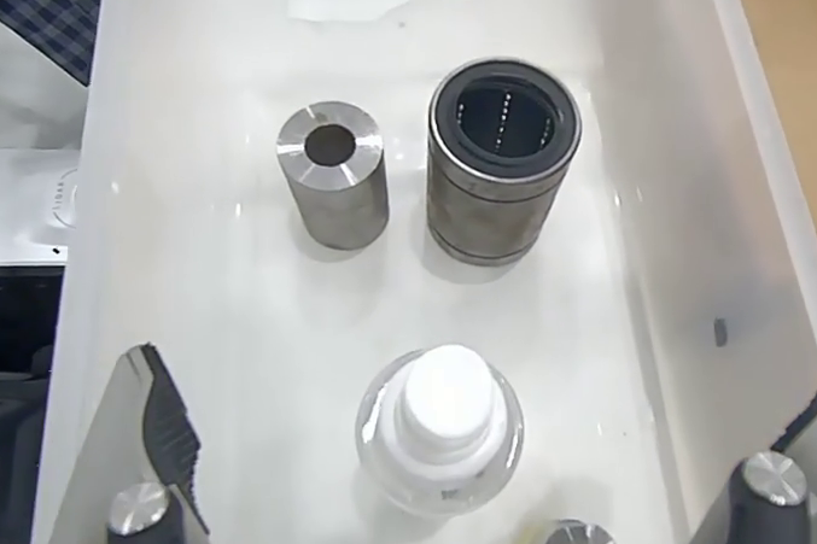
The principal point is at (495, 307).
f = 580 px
(1) Hey, could you tell me where the smaller steel cylinder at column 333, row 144 sits relative to the gripper camera? Give me x, y, z in millimeters, with the axes defined as x right, y up, z backward.
Solution: -57, 60, -213
